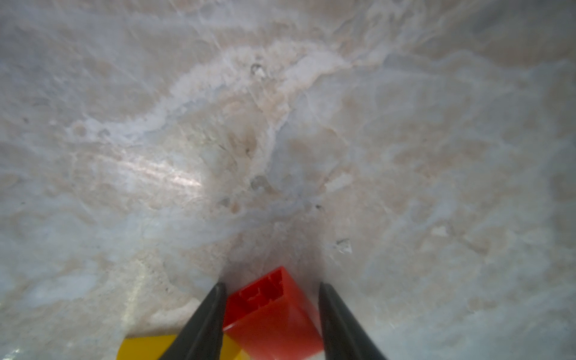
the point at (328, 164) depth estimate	7.6cm
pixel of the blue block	not in the image
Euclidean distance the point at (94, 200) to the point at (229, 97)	6.3cm
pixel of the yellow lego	(140, 347)
